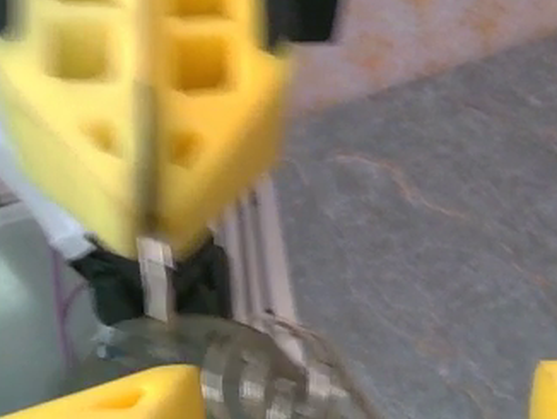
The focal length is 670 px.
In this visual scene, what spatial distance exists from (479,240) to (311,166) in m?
0.209

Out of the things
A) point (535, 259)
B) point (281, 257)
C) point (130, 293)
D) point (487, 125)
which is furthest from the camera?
point (487, 125)

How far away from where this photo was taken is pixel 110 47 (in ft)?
0.364

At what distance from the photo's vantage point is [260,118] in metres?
0.114

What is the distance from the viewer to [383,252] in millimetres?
566

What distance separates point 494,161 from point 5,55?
55.2cm

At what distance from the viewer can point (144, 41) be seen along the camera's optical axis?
10.8cm

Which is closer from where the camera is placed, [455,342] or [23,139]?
[23,139]

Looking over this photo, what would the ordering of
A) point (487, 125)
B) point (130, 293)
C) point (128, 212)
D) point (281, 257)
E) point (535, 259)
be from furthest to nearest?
point (487, 125) → point (281, 257) → point (535, 259) → point (130, 293) → point (128, 212)

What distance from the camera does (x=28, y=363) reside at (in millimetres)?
606

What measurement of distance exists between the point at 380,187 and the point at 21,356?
346mm

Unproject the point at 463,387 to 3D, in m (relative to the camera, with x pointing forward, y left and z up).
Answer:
(0.450, -0.125, -0.120)

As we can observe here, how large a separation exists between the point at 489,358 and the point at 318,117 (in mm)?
374

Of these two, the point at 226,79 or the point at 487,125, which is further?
the point at 487,125

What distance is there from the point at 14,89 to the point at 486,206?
0.509m

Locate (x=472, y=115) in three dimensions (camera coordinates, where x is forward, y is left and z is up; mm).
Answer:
(663, -198, 96)

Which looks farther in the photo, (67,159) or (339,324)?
(339,324)

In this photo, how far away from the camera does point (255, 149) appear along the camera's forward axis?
11.9cm

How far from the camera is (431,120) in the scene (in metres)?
0.680

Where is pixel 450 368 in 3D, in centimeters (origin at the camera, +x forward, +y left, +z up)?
(46.3, -11.9, -11.0)

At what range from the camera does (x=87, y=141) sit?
104 millimetres

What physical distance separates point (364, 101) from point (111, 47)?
2.143ft

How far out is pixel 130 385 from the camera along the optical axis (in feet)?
0.291
